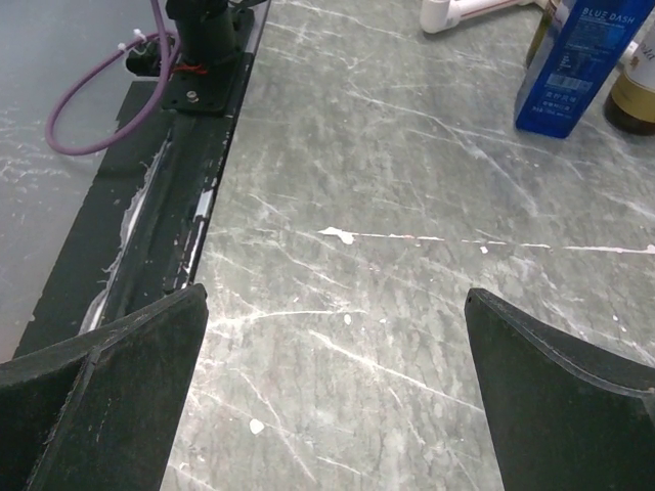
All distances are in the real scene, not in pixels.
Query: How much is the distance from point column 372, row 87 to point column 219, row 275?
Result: 28.9 centimetres
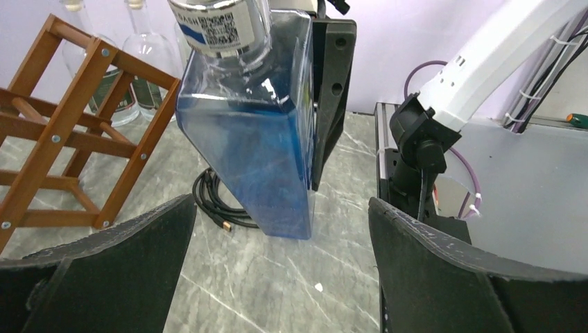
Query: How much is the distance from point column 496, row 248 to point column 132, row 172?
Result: 50.8 centimetres
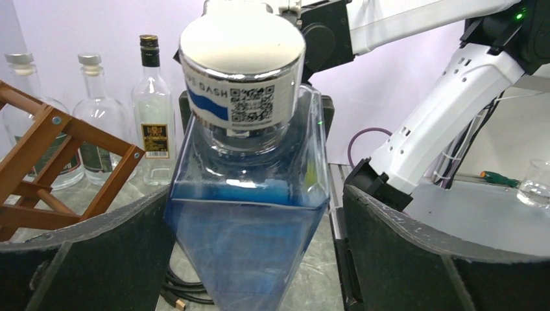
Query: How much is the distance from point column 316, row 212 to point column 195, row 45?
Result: 6.0 centimetres
